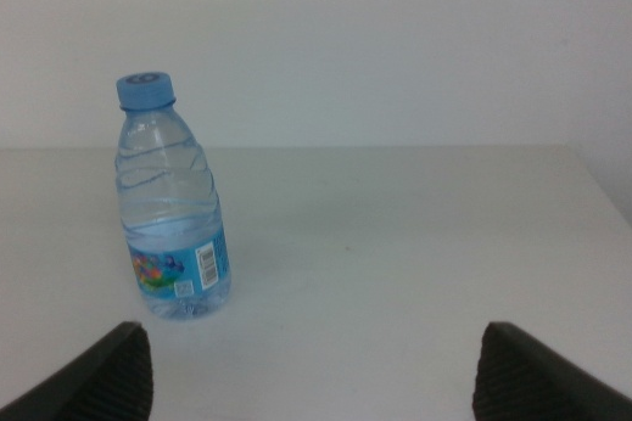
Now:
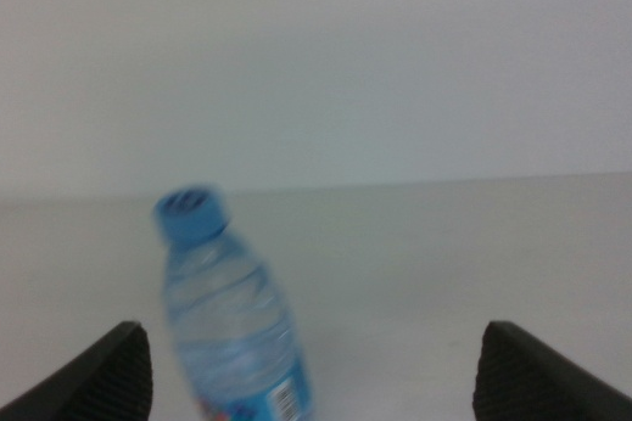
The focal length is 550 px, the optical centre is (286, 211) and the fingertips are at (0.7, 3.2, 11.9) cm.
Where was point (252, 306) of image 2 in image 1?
[189, 168]
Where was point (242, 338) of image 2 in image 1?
[177, 197]
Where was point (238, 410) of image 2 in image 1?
[169, 263]
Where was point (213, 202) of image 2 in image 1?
[165, 80]
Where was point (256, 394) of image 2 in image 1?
[184, 250]
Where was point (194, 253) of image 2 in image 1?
[145, 117]
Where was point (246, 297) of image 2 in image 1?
[184, 160]
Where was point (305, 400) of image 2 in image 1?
[223, 270]
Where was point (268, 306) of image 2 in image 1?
[202, 170]
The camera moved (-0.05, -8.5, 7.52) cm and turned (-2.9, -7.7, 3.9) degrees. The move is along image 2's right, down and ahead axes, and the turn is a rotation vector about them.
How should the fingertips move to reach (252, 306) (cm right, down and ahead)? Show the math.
Match in image 1: (189, 168)
Lens distortion: small
Without the rotation = (189, 168) rotated by (2.9, 7.7, -3.9) degrees = (260, 145)
Shift in y = 145 - 306 = -161 px
Pixels from centre = 145 - 211 = -66 px
Depth = (focal length · move down - pixels from centre · move ahead) / shift = (550 · (-8.5) - (-66) · 7.52) / (-161) = (-4675 - (-496.32)) / (-161) = -4178.68 / (-161) = 26.0 cm
Right of the camera = (x - centre x) · depth / focal length = (252 - 286) · 26.0 / 550 = -1.6 cm
Down from the camera = (y - centre y) · depth / focal length = (306 - 211) · 26.0 / 550 = 4.5 cm
From the fingertips = (right, down, depth) - fingertips = (-1.6, 4.5, 26.0) - (0.7, 3.2, 11.9) = (-2.3, 1.3, 14.1) cm
Would the fingertips close on that exact spot? no
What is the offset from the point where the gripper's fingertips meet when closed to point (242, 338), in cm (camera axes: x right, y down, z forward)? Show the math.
Match in image 1: (177, 197)
Lens distortion: small
Without the rotation = (177, 197) rotated by (2.9, 7.7, -3.9) degrees = (250, 174)
Shift in y = 174 - 338 = -164 px
Pixels from centre = 174 - 211 = -37 px
Depth = (focal length · move down - pixels from centre · move ahead) / shift = (550 · (-8.5) - (-37) · 7.52) / (-164) = (-4675 - (-278.24)) / (-164) = -4396.76 / (-164) = 26.8 cm
Right of the camera = (x - centre x) · depth / focal length = (242 - 286) · 26.8 / 550 = -2.1 cm
Down from the camera = (y - centre y) · depth / focal length = (338 - 211) · 26.8 / 550 = 6.2 cm
From the fingertips = (right, down, depth) - fingertips = (-2.1, 6.2, 26.8) - (0.7, 3.2, 11.9) = (-2.8, 3.0, 14.9) cm
Would the fingertips close on that exact spot? no
